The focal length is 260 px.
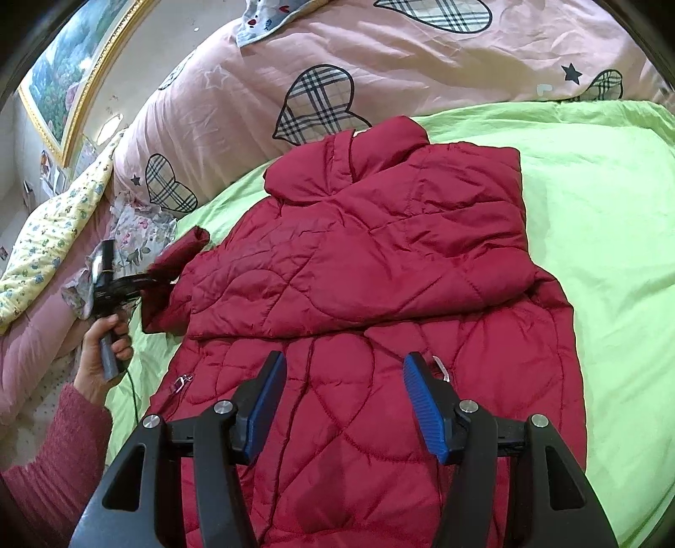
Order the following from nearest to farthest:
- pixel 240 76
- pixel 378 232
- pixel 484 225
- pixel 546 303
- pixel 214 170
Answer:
pixel 546 303 → pixel 484 225 → pixel 378 232 → pixel 240 76 → pixel 214 170

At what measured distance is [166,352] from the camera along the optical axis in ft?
1.209

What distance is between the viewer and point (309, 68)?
310mm

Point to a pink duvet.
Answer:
(379, 54)

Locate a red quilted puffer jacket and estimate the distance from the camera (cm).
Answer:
[363, 261], 22.4 cm

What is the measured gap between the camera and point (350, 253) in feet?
0.762

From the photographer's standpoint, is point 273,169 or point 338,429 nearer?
point 338,429

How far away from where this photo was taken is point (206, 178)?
1.667 feet

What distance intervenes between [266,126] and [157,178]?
1.170ft

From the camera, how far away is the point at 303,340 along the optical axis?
23.1cm

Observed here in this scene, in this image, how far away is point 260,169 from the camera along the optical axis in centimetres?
46.9

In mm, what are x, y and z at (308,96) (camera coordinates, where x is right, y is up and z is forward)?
(-57, 324, 352)

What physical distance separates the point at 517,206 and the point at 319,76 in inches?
14.29

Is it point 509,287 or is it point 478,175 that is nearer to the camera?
point 509,287

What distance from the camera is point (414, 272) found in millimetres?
201

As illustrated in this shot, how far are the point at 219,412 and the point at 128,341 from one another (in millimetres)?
310

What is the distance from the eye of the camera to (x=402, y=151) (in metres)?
0.293

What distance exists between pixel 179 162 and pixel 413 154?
0.520 m

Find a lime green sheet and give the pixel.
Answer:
(598, 211)

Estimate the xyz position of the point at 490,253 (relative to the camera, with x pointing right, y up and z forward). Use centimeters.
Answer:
(11.6, 2.7, 17.8)
